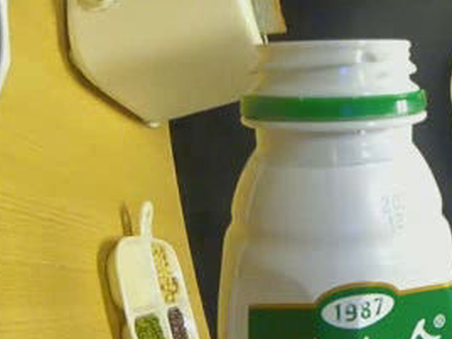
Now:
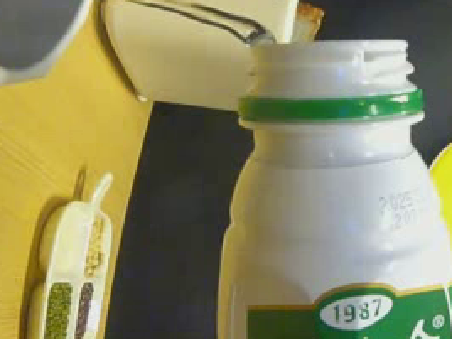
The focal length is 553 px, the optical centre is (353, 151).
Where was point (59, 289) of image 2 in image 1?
[146, 321]
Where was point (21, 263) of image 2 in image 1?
[99, 310]
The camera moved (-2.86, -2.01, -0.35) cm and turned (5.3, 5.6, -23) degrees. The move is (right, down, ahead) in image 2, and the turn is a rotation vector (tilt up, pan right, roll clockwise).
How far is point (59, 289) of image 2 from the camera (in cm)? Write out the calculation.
Match in image 1: (146, 321)
Lens distortion: too large to triangulate
Depth ≈ 41.4 cm
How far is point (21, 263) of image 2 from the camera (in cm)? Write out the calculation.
Match in image 1: (99, 310)
Lens distortion: too large to triangulate
Depth ≈ 37.9 cm
